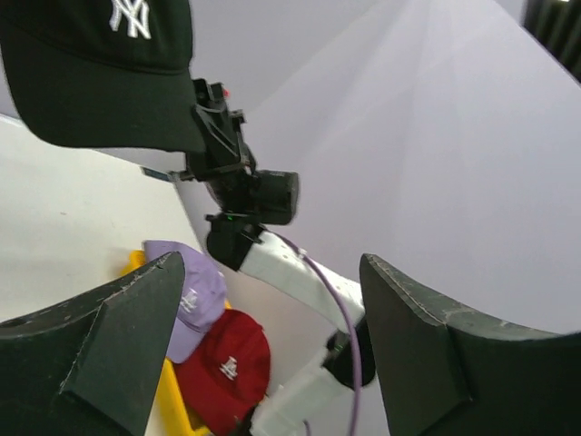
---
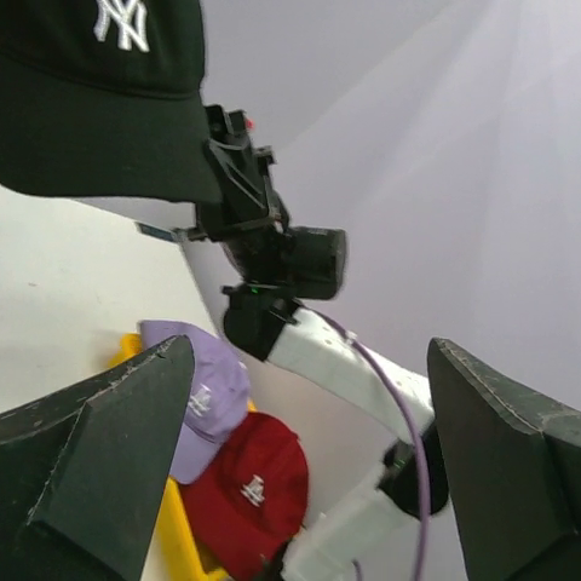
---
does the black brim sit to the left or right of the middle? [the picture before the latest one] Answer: left
